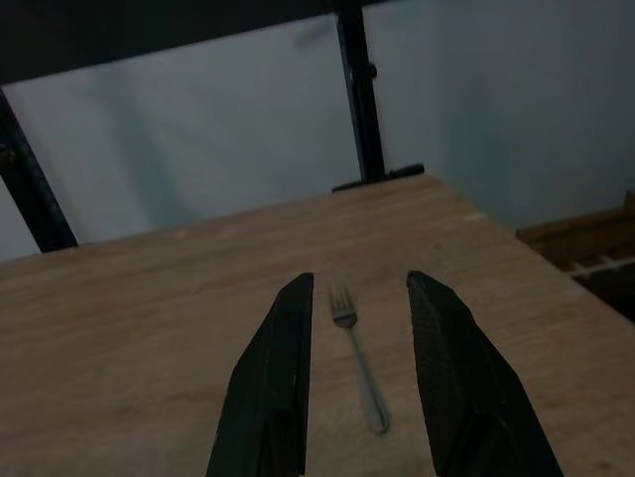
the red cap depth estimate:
Not found
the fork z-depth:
305 millimeters
